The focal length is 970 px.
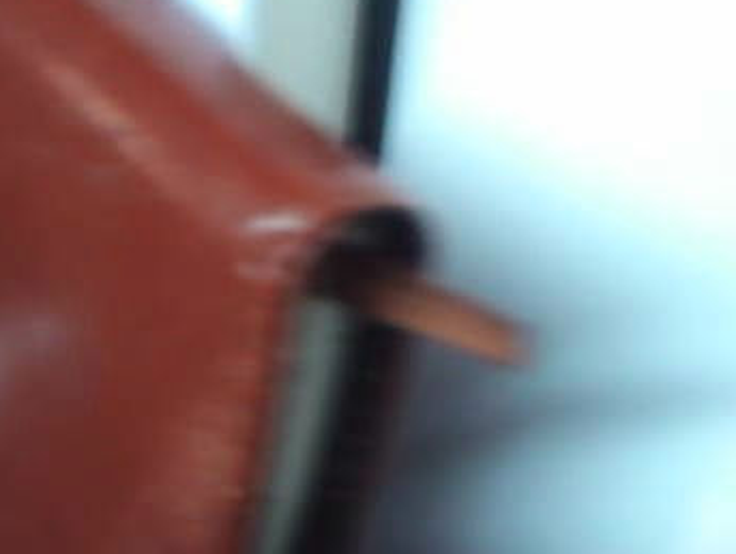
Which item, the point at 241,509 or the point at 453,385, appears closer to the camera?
the point at 241,509

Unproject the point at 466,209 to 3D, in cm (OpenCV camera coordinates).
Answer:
(1.2, -0.8, 12.0)

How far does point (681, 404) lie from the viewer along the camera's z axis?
10.1cm

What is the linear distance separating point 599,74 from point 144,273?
1.98 inches

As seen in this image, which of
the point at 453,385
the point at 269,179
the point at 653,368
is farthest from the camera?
the point at 453,385

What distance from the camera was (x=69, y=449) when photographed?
0.393ft

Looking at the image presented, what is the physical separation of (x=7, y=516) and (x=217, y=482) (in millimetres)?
68

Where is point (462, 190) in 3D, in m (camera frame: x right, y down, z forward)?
(0.012, -0.011, 0.120)

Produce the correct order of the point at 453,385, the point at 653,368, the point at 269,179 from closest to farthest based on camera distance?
1. the point at 269,179
2. the point at 653,368
3. the point at 453,385

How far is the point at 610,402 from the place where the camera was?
10.9 centimetres

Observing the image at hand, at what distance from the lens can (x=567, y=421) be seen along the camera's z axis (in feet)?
0.377

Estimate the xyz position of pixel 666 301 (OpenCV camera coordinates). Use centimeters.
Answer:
(3.0, 0.2, 10.0)

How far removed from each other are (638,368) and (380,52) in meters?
0.052

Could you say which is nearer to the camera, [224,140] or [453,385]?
[224,140]

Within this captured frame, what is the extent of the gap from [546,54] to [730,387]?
39 mm

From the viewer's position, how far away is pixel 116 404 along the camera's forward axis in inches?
4.19

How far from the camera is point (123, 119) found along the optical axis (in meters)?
0.093

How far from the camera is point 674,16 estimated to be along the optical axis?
0.301 feet

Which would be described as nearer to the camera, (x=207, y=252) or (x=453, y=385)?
(x=207, y=252)

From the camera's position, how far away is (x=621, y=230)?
10.2 cm

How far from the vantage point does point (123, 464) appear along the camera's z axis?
4.26 inches

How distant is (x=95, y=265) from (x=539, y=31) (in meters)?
0.054
